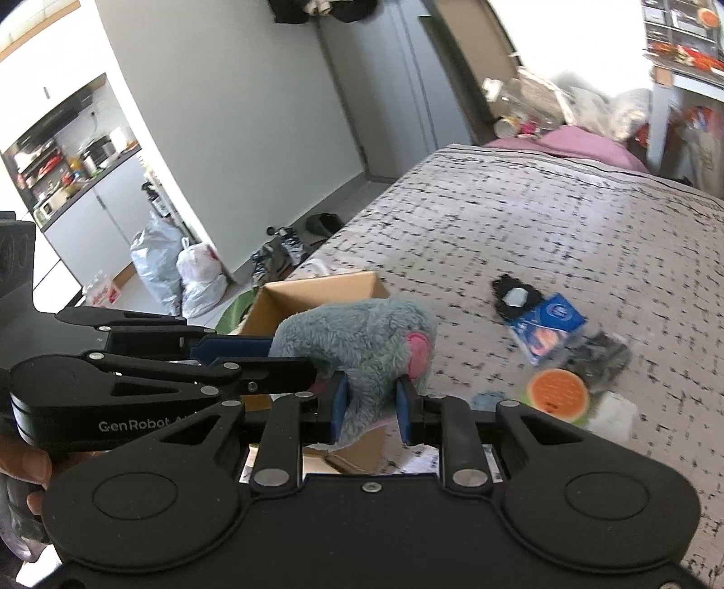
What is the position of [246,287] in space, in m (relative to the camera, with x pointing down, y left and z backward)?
(-0.047, 0.555, -1.416)

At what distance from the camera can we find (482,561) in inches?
1.42

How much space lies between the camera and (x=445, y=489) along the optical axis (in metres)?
0.054

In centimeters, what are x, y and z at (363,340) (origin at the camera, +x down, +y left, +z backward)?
(1.7, 0.4, -13.9)

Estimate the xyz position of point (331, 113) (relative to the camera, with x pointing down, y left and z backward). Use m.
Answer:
(-0.930, 0.205, -1.511)

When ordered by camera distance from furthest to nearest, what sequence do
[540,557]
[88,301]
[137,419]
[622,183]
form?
[88,301] > [622,183] > [137,419] > [540,557]

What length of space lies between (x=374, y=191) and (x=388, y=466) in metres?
1.576

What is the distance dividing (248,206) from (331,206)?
0.454 meters

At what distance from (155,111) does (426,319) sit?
135.4 centimetres

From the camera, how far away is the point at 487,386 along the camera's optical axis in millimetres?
318

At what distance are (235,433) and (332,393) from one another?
3.8 cm

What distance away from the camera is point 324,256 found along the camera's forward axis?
0.558m

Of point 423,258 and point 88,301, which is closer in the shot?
point 423,258

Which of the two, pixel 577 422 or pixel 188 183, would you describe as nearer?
pixel 577 422

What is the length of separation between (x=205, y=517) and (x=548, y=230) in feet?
1.701

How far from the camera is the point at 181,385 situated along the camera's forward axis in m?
0.103

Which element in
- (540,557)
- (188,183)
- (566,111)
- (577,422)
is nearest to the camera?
(540,557)

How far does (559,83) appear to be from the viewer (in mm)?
817

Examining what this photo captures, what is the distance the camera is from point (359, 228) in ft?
1.934

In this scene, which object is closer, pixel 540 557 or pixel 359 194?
pixel 540 557

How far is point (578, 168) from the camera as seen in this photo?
1.706ft

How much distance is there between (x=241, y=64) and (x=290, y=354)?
4.800 feet

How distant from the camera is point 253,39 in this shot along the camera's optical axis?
105.8 centimetres
